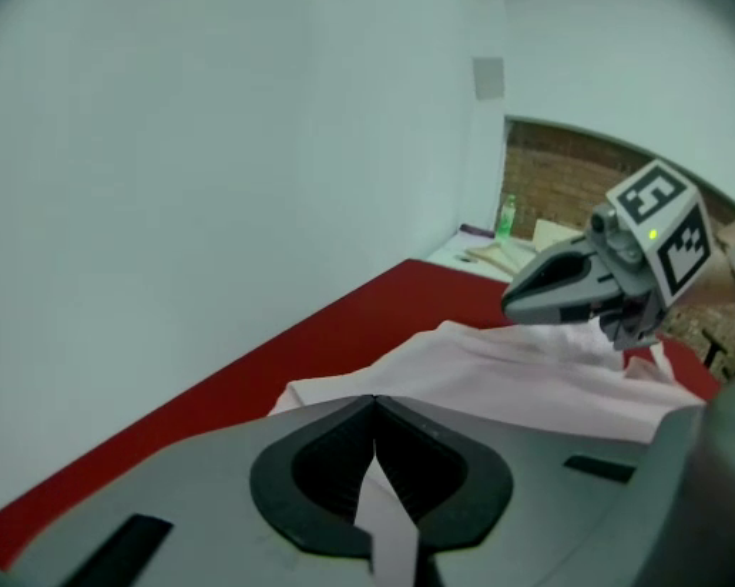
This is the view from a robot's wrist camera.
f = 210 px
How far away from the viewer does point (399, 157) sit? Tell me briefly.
The distance from the camera to point (399, 157) is 36.0 centimeters.
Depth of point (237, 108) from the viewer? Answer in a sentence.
From the viewpoint of this photo, point (237, 108) is 12.5 centimeters away.
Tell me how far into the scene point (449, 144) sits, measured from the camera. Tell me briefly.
From the lens, point (449, 144) is about 59.3 centimeters away.
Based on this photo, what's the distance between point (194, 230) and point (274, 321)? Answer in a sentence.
Measured point to point, point (194, 230) and point (274, 321) are 12.9 centimeters apart.
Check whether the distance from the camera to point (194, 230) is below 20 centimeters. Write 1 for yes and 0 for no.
1
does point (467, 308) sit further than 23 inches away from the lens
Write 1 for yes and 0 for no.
0
